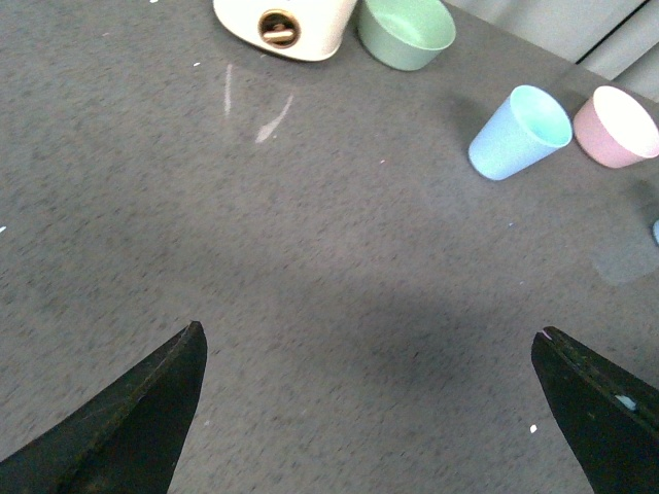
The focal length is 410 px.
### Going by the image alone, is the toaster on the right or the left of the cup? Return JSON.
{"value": "left"}

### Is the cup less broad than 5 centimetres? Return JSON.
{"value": false}

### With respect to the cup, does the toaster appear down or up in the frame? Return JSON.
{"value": "up"}

